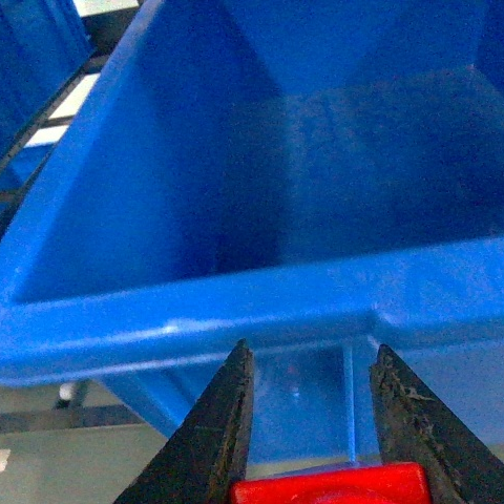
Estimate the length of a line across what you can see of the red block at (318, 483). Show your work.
True size: about 3.2 cm
Endpoints: (236, 483), (426, 483)
Size in pixels = 426 - 236 = 190 px
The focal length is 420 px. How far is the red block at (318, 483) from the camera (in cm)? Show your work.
Depth = focal length * true size / size in pixels = 420 * 3.2 / 190 = 7.1 cm
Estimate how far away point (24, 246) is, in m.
0.14
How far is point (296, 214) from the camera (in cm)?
38.6
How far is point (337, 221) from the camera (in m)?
0.37
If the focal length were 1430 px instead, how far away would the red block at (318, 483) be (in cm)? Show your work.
Depth = focal length * true size / size in pixels = 1430 * 3.2 / 190 = 24.1 cm
